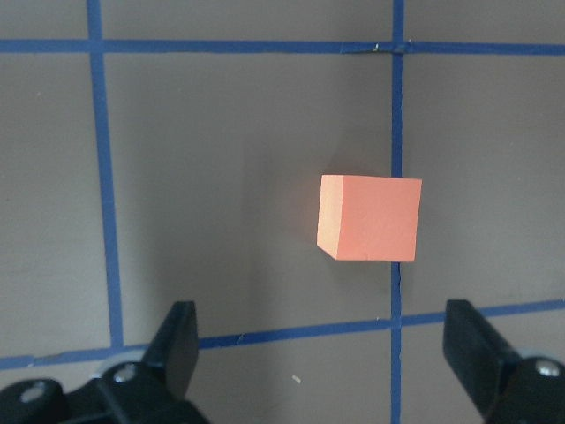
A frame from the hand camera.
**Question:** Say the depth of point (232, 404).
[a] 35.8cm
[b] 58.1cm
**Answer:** a

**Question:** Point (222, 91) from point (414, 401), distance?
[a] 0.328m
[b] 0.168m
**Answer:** a

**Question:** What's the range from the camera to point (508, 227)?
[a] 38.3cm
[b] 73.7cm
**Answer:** a

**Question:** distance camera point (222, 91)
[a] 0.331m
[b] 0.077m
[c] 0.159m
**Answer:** a

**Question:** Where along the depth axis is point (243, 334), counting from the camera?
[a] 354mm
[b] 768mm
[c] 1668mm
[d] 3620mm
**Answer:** a

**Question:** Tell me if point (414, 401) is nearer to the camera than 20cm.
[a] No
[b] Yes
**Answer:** a

